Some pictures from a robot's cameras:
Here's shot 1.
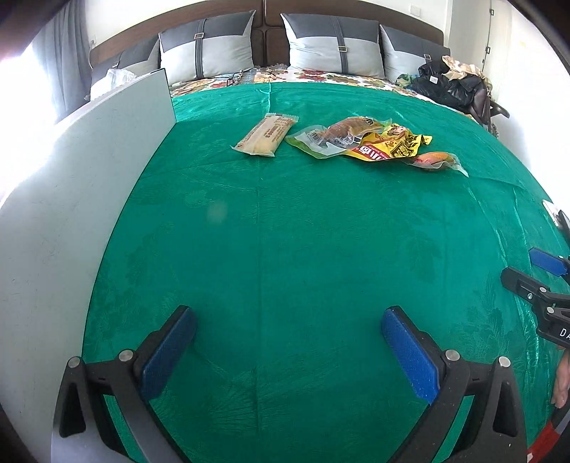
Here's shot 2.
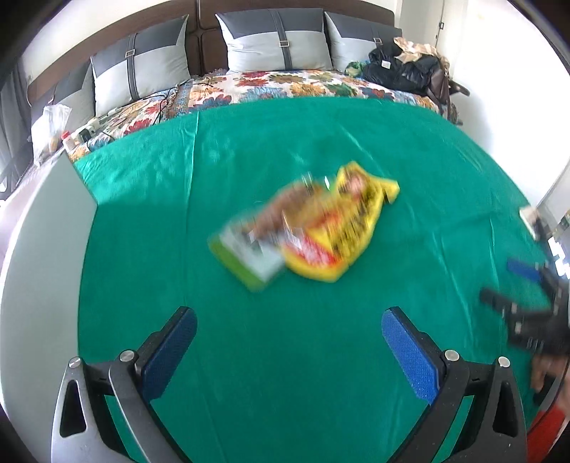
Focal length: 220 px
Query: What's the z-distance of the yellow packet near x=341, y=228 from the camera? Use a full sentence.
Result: Seen from the camera, the yellow packet near x=341, y=228 lies at a depth of 179 mm.
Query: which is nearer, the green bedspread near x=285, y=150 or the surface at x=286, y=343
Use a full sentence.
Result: From the camera's viewpoint, the closer of the green bedspread near x=285, y=150 and the surface at x=286, y=343 is the surface at x=286, y=343.
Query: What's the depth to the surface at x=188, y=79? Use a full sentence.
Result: From the lens, the surface at x=188, y=79 is about 766 mm away.
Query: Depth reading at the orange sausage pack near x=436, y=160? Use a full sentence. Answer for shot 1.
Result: By my estimate, the orange sausage pack near x=436, y=160 is 185 mm from the camera.
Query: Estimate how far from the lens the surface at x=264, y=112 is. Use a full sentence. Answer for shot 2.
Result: Along the camera's viewing axis, the surface at x=264, y=112 is 340 mm out.
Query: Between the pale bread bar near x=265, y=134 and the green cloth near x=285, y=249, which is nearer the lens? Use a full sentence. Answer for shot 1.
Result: When the green cloth near x=285, y=249 and the pale bread bar near x=265, y=134 are compared by distance to the camera, the closer is the green cloth.
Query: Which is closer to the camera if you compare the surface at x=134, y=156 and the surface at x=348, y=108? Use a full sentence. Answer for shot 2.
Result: In the depth comparison of the surface at x=134, y=156 and the surface at x=348, y=108, the closer one is the surface at x=134, y=156.
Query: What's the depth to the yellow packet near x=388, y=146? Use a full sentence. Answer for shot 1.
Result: The photo places the yellow packet near x=388, y=146 at a depth of 196 mm.
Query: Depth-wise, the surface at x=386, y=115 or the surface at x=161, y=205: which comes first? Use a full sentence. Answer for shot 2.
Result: Between the surface at x=386, y=115 and the surface at x=161, y=205, the one that comes first in depth is the surface at x=161, y=205.
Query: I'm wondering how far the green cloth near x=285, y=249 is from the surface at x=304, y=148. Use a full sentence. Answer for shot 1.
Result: The green cloth near x=285, y=249 lies at a distance from the surface at x=304, y=148 of about 124 mm.
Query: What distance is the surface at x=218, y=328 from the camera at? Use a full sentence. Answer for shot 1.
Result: The z-distance from the camera to the surface at x=218, y=328 is 108 mm.
